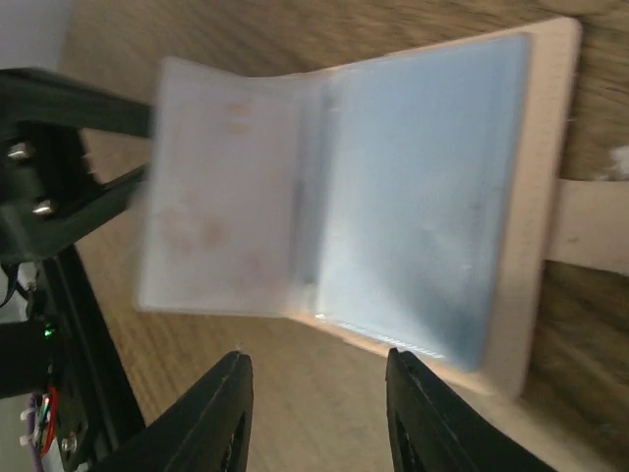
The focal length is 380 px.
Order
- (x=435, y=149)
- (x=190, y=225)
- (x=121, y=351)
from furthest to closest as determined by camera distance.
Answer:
(x=121, y=351) → (x=190, y=225) → (x=435, y=149)

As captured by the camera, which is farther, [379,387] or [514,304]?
[379,387]

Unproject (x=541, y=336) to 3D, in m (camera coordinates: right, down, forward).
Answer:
(0.062, 0.027, 0.104)

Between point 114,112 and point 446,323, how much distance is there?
5.37 inches

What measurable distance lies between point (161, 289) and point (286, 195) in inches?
2.35

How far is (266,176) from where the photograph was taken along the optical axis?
0.505 feet

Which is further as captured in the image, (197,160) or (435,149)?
(197,160)

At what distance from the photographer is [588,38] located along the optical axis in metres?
0.101

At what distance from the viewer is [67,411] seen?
12.07 inches

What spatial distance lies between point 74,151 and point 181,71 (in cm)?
6.0

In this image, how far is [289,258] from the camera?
0.516ft

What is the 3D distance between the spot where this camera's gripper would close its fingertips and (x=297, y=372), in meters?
0.071

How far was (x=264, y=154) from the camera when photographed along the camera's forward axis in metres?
0.155

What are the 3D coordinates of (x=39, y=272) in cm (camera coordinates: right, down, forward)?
(-26.9, 3.6, 37.5)

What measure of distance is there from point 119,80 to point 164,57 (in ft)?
0.244

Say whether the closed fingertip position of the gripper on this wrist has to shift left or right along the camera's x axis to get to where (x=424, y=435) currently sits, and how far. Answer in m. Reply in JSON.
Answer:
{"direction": "right", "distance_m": 0.019}

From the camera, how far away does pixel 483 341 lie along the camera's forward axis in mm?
111

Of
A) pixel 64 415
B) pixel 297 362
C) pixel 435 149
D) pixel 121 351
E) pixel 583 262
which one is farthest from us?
pixel 64 415

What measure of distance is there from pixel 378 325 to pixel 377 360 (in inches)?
0.53

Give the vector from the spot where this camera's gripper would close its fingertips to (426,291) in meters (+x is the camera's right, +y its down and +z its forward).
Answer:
(0.034, -0.017, 0.026)

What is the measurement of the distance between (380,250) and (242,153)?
6.6cm

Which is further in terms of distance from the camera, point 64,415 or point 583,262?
point 64,415

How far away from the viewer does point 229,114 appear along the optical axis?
15.0cm

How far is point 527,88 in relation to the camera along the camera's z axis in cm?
10.8

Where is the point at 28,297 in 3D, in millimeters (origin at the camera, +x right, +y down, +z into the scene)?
(-289, 63, 387)

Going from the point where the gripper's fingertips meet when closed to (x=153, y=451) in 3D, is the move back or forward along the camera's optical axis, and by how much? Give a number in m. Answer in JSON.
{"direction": "back", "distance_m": 0.042}

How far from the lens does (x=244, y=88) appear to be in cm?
15.5
